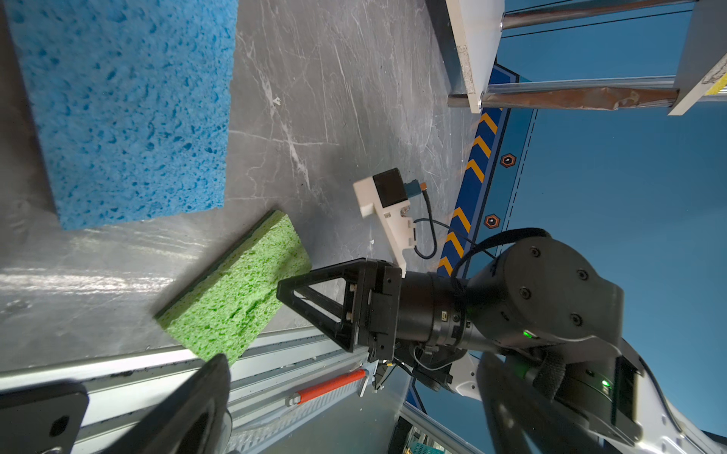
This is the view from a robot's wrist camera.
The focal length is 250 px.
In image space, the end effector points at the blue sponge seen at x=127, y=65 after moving up.
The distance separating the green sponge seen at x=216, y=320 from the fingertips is 145 millimetres.
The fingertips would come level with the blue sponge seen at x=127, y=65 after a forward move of 66 millimetres.
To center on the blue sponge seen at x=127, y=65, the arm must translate left.
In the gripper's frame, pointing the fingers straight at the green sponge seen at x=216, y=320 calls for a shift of 103 millimetres to the left and 61 millimetres down.
